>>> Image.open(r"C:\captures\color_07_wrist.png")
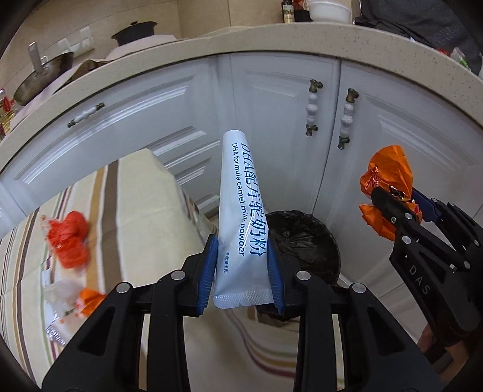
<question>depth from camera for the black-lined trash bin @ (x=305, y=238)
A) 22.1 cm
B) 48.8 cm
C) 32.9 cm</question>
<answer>B) 48.8 cm</answer>
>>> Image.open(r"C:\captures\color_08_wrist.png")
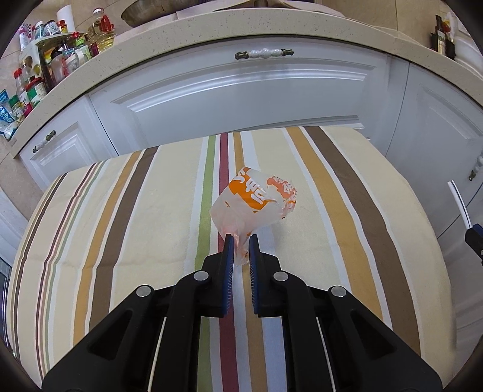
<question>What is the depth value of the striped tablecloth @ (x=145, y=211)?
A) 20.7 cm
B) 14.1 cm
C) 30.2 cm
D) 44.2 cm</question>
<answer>A) 20.7 cm</answer>
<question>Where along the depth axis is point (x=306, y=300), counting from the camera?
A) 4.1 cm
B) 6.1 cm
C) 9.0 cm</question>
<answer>B) 6.1 cm</answer>
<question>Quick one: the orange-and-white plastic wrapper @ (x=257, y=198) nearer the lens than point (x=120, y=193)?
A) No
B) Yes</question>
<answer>B) Yes</answer>
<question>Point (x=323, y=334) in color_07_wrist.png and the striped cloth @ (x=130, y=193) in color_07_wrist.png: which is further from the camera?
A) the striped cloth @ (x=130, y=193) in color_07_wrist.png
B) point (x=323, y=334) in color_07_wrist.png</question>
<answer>A) the striped cloth @ (x=130, y=193) in color_07_wrist.png</answer>
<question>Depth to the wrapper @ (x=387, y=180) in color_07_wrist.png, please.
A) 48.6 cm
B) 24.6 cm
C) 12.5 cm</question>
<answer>C) 12.5 cm</answer>
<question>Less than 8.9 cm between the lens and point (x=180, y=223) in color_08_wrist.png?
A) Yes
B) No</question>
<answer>B) No</answer>
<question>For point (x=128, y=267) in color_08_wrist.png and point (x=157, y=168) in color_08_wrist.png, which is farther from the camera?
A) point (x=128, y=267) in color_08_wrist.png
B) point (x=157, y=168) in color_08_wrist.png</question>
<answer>B) point (x=157, y=168) in color_08_wrist.png</answer>
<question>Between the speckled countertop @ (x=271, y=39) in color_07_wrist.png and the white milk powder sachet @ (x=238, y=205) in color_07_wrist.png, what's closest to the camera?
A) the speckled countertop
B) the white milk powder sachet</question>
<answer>B) the white milk powder sachet</answer>
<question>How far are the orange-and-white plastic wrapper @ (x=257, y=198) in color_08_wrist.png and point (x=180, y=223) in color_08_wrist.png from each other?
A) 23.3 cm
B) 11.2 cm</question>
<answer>B) 11.2 cm</answer>
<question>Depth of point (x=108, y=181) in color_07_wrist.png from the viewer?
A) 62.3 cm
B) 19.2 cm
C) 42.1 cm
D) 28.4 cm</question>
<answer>D) 28.4 cm</answer>
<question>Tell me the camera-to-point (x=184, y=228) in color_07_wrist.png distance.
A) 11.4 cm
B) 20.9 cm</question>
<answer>B) 20.9 cm</answer>
